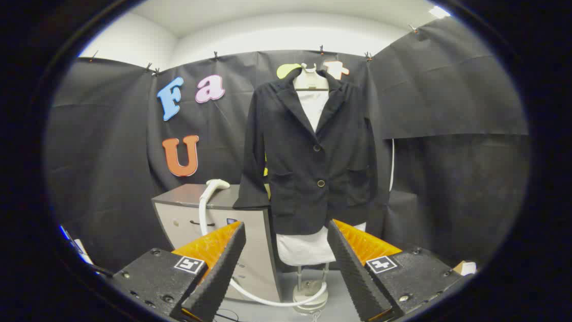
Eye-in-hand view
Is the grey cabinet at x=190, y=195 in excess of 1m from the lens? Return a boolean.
false
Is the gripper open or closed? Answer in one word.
Open
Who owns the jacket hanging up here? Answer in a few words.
Can't tell from the photo.
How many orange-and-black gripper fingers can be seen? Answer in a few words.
Two gripper fingers.
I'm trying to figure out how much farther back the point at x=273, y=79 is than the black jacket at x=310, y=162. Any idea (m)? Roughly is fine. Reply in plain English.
Measured from the camera, the point at x=273, y=79 sits behind the black jacket at x=310, y=162 by 0.43m.
